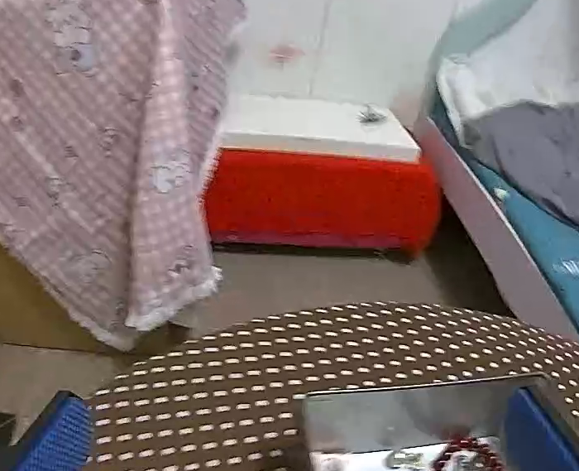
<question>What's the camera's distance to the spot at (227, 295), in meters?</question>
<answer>1.369 meters</answer>
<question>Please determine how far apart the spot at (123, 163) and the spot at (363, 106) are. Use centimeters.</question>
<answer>96.4 centimeters</answer>
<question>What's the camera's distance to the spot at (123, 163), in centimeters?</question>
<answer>82.9 centimeters</answer>
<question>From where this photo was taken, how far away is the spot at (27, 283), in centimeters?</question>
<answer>99.1 centimeters</answer>
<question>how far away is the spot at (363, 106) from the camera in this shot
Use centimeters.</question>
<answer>159.0 centimeters</answer>
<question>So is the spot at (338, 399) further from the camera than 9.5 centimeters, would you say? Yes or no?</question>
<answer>yes</answer>
